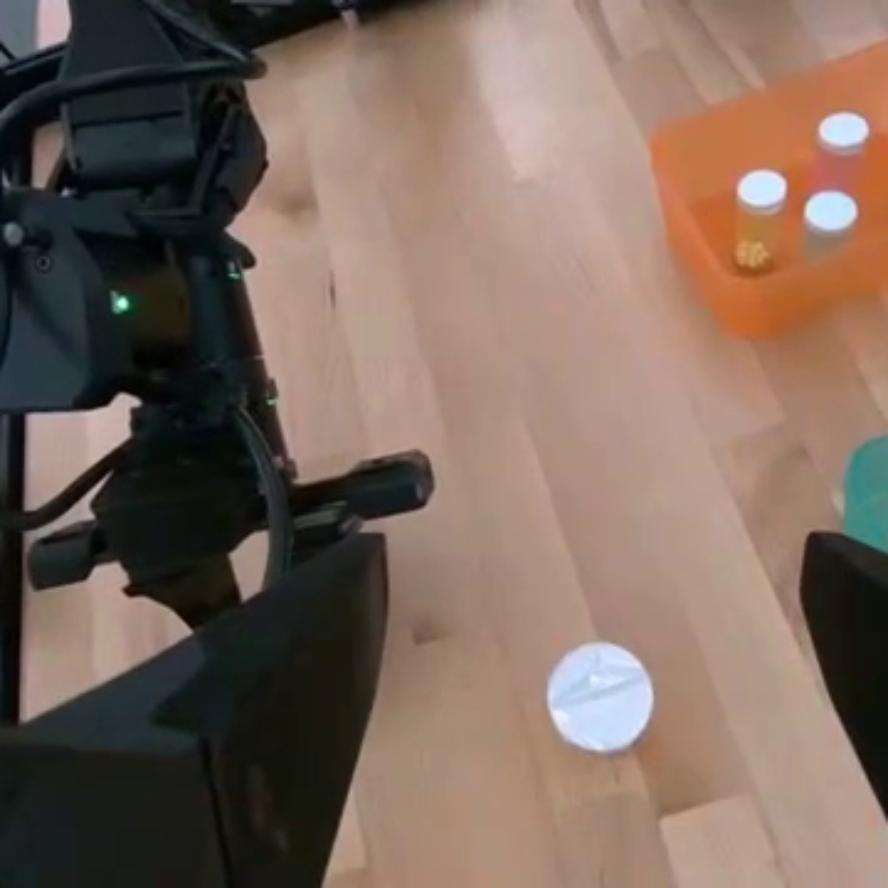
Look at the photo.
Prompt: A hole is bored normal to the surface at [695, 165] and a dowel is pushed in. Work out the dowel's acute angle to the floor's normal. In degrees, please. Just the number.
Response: 72

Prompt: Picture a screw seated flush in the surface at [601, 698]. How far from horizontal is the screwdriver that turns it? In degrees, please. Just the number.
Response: 89

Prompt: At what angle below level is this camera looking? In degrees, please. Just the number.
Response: 60

